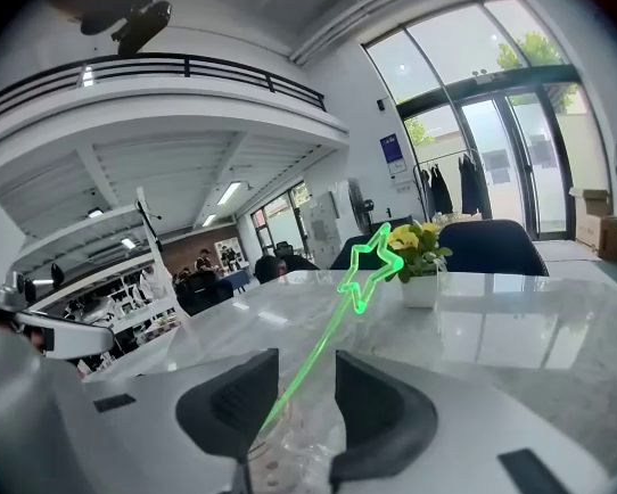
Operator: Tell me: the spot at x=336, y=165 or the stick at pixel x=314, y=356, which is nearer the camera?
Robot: the stick at pixel x=314, y=356
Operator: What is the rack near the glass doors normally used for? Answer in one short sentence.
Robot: It is used for hanging up clothes such as coats.
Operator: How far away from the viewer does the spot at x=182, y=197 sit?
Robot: about 3.3 metres
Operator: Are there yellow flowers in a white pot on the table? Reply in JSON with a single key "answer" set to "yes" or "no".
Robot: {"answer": "yes"}
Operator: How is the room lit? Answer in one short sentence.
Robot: The room is lit by daylight from the large windows and by ceiling lights.
